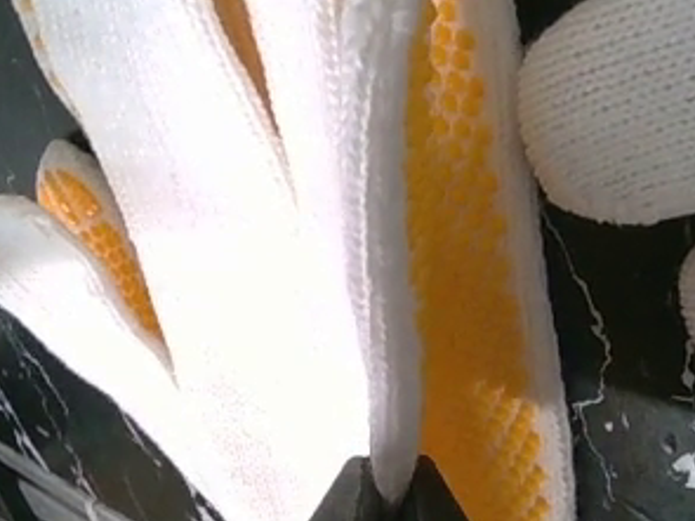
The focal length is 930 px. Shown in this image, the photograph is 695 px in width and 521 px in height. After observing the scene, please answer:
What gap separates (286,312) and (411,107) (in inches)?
2.37

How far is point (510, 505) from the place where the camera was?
0.490ft

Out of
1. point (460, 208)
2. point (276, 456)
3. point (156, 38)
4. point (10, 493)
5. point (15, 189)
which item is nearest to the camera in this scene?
point (460, 208)

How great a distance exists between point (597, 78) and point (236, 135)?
0.06 metres

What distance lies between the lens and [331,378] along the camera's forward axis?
17.0cm

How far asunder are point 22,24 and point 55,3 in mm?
26

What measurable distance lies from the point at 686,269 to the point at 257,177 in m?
0.07

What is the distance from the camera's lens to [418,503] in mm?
113

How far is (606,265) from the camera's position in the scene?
0.13 m

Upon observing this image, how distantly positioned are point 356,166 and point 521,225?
2.4 cm

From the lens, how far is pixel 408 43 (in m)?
0.12

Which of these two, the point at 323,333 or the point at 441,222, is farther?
the point at 323,333

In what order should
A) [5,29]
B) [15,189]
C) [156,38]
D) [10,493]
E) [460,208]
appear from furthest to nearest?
[10,493]
[15,189]
[5,29]
[156,38]
[460,208]

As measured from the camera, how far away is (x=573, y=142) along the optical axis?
0.384 ft

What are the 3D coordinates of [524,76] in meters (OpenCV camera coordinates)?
(0.023, -0.023, 0.120)

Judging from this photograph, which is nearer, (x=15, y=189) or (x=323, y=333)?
(x=323, y=333)

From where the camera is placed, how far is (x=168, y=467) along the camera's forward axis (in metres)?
0.29

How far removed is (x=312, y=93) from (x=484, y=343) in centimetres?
4.4

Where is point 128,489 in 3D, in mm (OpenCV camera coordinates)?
(-76, 80, 322)

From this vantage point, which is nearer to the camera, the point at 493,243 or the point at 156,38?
the point at 493,243

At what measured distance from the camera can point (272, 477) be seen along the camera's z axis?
202 millimetres

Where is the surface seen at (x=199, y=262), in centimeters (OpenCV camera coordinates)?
(-2.8, 0.1, 18.2)

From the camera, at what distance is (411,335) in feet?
0.42
